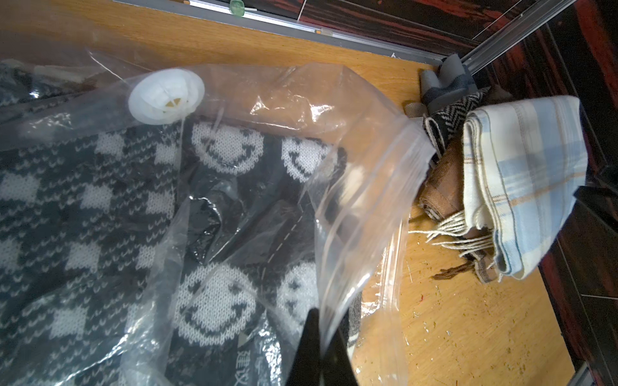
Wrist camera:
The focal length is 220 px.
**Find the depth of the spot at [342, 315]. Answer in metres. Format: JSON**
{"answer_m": 0.086}

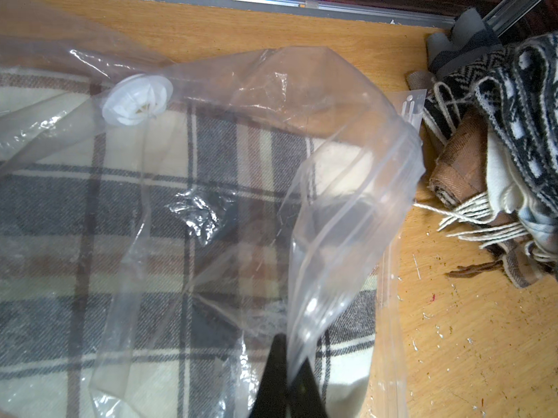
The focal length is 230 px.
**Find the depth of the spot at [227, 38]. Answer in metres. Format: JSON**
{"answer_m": 0.323}

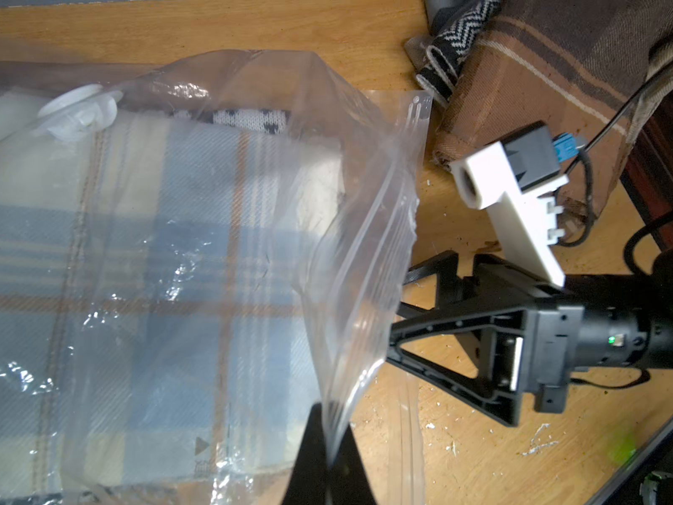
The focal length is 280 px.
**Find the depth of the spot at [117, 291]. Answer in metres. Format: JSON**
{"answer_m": 0.172}

